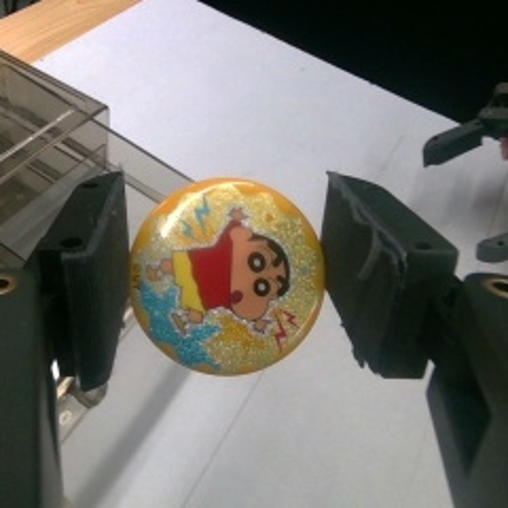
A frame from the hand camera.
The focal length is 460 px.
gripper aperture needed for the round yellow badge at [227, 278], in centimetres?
3.7 centimetres.
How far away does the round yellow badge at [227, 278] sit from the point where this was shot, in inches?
3.5 inches.
